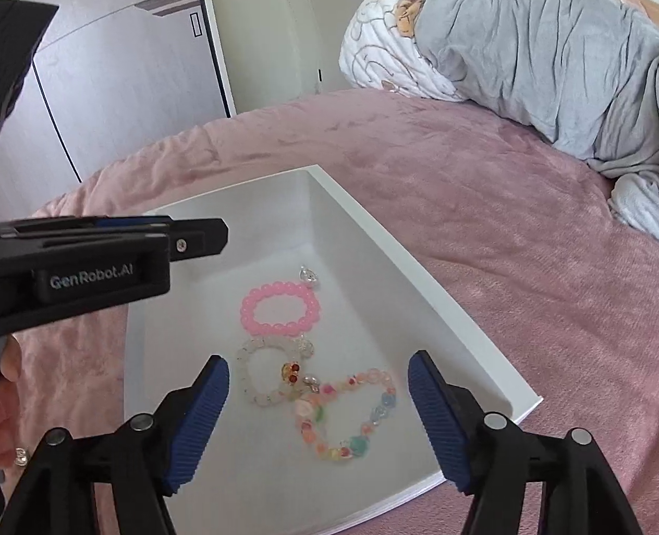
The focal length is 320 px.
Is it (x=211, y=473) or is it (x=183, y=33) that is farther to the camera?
(x=183, y=33)

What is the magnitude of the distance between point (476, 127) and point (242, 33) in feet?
6.628

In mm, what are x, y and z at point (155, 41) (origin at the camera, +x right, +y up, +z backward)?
(-852, 1132, -1119)

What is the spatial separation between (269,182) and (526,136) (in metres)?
0.593

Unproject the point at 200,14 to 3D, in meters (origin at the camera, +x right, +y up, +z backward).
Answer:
(-0.641, 1.303, -1.155)

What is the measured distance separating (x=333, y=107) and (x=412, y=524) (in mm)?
711

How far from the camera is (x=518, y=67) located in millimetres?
478

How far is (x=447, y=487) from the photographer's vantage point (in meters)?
0.161

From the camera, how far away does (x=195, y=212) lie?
11.55 inches

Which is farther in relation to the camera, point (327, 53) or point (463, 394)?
point (327, 53)

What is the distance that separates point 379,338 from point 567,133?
61.2 cm

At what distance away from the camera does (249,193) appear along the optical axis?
30.9cm

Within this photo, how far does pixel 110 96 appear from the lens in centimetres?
115.3

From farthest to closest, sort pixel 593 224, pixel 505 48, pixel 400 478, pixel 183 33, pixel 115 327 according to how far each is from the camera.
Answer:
pixel 183 33, pixel 505 48, pixel 593 224, pixel 115 327, pixel 400 478

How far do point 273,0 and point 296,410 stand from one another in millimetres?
2560

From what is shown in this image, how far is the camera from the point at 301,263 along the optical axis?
34.9 cm

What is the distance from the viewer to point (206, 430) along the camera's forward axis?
8.6 cm

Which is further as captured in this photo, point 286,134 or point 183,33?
point 183,33

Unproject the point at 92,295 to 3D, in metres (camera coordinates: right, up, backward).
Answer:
(-0.063, -0.007, -0.068)

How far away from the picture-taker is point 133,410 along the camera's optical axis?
0.122m

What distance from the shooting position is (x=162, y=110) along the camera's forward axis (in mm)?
1366

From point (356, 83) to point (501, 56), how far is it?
416 mm

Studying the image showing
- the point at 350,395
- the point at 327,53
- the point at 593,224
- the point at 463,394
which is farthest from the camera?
the point at 327,53
